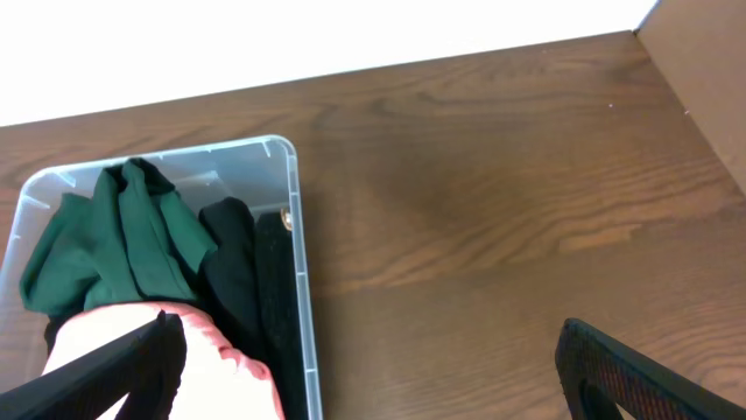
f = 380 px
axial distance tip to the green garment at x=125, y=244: 8.1 inches.
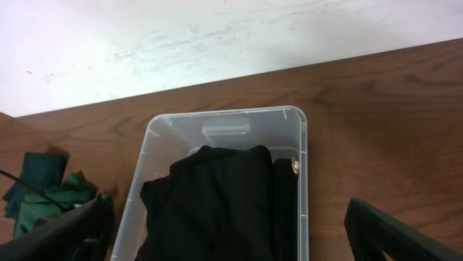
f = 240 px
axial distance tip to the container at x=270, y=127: 11.5 inches.
